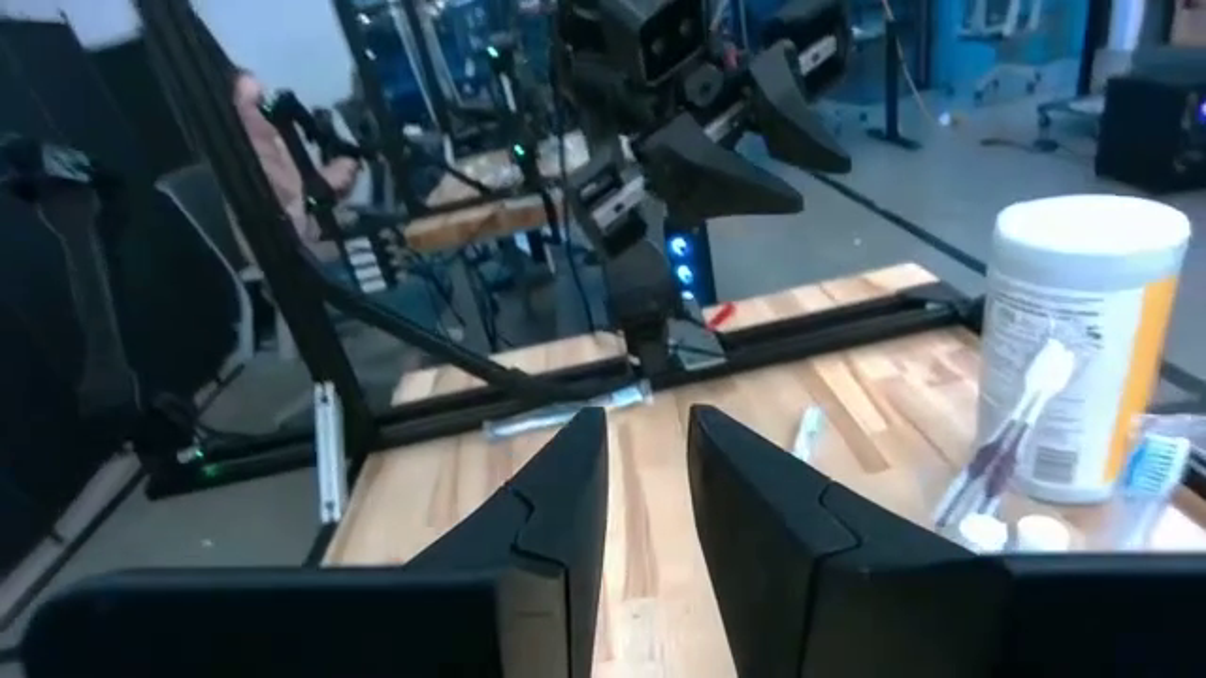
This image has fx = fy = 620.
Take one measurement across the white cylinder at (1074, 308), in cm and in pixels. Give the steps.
True size: about 22.6 cm
Edges: (1033, 496), (1099, 196)
Apparent size = sqrt((1099 - 1033)^2 + (496 - 196)^2) = 307 px
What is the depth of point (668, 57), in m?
0.32
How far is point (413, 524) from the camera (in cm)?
60.8
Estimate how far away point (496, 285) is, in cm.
320.1
